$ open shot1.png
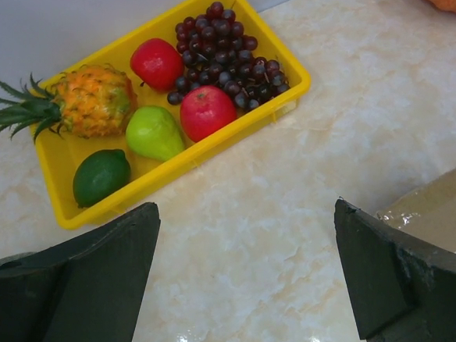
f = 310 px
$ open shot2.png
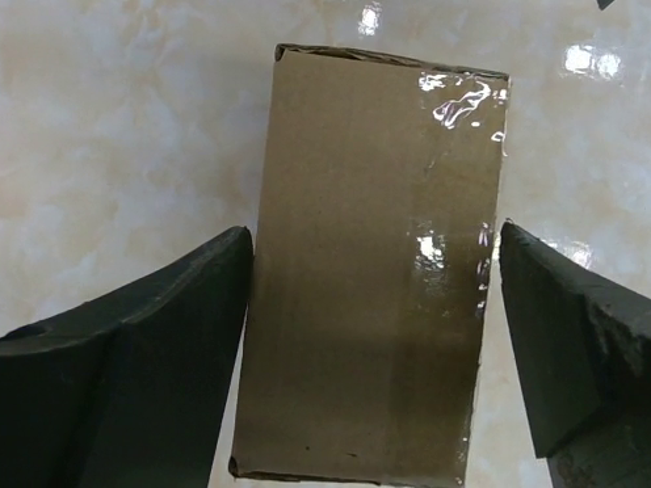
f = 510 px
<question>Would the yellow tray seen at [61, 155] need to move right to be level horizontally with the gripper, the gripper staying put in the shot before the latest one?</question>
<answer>yes</answer>
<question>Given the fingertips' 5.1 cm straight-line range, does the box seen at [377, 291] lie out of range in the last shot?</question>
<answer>no</answer>
